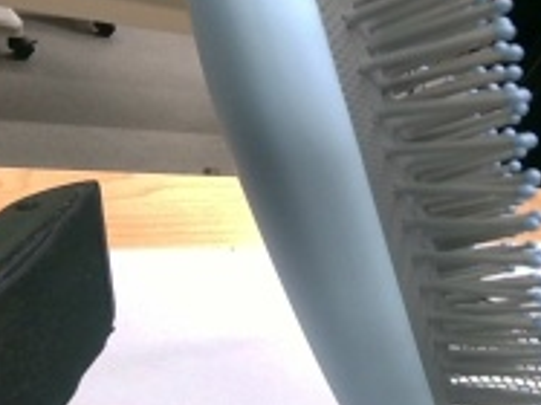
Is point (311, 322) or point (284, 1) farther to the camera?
point (311, 322)

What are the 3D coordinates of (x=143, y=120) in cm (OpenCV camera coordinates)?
(-32.6, -21.7, 167.0)

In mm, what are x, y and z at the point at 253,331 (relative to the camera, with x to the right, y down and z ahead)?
(-7, 58, 290)

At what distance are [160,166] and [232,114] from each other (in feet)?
4.828

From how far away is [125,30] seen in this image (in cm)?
210.7

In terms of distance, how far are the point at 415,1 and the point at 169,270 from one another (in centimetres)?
24.7

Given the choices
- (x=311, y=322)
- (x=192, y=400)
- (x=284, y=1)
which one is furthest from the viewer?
(x=192, y=400)

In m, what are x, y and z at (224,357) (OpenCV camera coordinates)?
(-0.019, 0.065, 0.273)

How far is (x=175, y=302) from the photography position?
29.2 cm

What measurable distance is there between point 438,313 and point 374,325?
0.015m

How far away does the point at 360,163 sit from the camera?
0.074 meters

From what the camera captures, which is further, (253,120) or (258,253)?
(258,253)

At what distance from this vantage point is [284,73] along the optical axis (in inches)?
2.60

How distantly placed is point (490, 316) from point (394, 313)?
1.9 cm

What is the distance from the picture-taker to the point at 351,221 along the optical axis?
2.94 inches

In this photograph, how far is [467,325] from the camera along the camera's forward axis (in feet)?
0.308

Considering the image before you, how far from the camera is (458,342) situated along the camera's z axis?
9.6 centimetres

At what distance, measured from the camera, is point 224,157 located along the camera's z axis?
1633 mm

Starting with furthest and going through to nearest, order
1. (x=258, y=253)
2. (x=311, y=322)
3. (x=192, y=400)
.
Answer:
1. (x=258, y=253)
2. (x=192, y=400)
3. (x=311, y=322)

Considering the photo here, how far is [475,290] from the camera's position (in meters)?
0.091

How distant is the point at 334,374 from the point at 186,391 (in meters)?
0.173

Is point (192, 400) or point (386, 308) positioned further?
point (192, 400)
